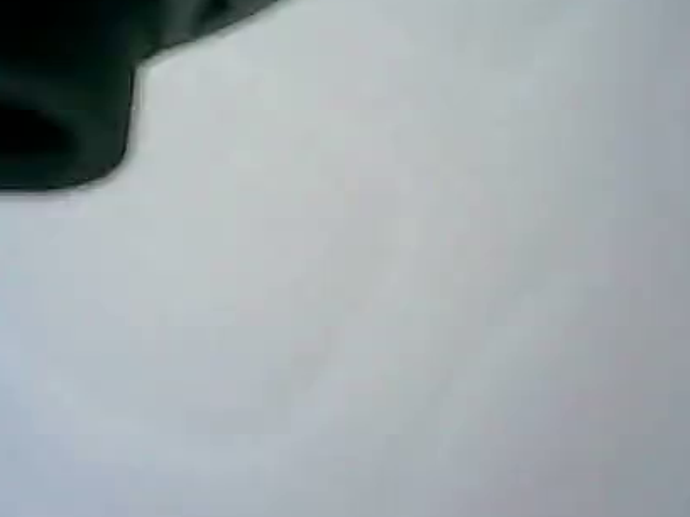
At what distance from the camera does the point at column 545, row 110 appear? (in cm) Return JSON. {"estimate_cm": 25.3}
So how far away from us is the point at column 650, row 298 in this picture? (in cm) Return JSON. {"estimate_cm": 26.2}
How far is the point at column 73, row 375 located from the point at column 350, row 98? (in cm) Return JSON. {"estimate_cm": 12.8}
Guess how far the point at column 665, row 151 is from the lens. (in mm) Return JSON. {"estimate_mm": 257}
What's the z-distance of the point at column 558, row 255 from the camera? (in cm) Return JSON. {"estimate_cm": 25.8}
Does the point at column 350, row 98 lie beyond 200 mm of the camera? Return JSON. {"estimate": true}
